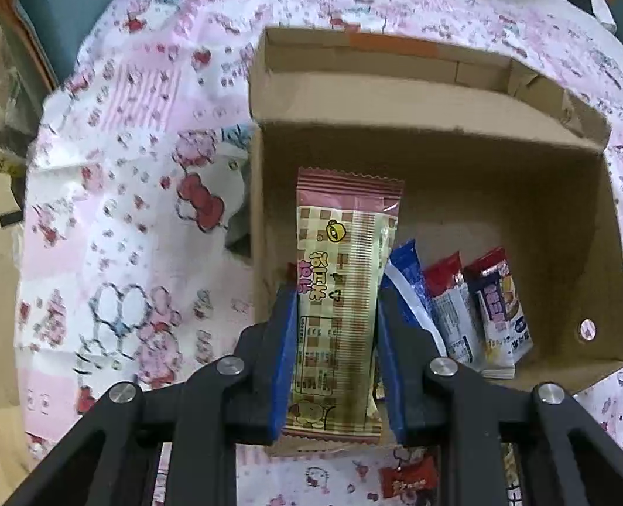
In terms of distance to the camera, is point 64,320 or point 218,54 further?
point 218,54

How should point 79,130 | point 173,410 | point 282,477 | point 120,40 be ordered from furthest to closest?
point 120,40 > point 79,130 > point 282,477 > point 173,410

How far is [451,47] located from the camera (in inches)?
12.69

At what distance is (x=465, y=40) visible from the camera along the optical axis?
1.603 ft

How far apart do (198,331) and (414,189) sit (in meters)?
0.214

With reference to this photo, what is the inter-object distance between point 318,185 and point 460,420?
0.286 feet

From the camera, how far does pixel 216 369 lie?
3.23 inches

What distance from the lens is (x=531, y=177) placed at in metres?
0.273

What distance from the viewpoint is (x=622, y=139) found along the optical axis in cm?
43.9

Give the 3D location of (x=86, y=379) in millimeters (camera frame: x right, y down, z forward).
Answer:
(-184, 109, 243)

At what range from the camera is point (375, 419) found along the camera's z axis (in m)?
0.113

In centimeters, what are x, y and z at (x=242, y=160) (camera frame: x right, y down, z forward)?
(-6.8, -8.9, 34.1)

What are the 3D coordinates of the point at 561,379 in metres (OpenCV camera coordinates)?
(0.186, 0.104, 0.215)

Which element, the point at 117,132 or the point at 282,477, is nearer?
the point at 282,477

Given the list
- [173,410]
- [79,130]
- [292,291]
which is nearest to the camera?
[173,410]

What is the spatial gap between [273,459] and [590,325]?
0.968 feet

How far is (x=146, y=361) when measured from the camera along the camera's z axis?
257 millimetres

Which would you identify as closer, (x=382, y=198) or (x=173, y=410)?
(x=173, y=410)

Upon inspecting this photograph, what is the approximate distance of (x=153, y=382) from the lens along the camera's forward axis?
25.1cm

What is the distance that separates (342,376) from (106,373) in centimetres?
22.6

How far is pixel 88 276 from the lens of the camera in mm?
277

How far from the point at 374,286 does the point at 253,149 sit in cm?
11.0

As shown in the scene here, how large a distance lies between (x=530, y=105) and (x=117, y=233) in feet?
1.433
